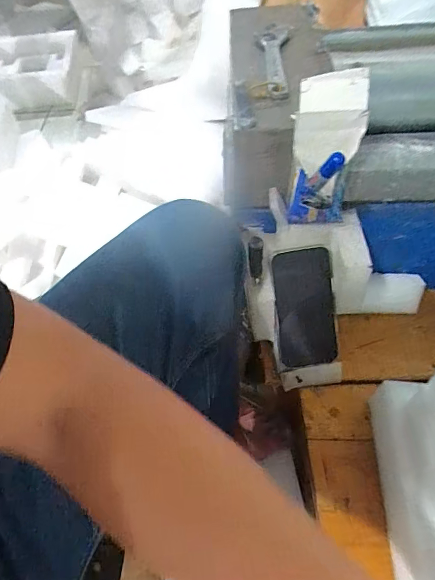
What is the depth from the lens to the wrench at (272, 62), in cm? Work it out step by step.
Edges: (275, 25), (270, 98)
Actual size across the line of sight: about 9.4 cm
Size in the image = sqrt((275 - 270)^2 + (98 - 25)^2) = 73 px
Focal length: about 400 px
Depth = focal length * actual size / size in the image = 400 * 9.4 / 73 = 51.5 cm
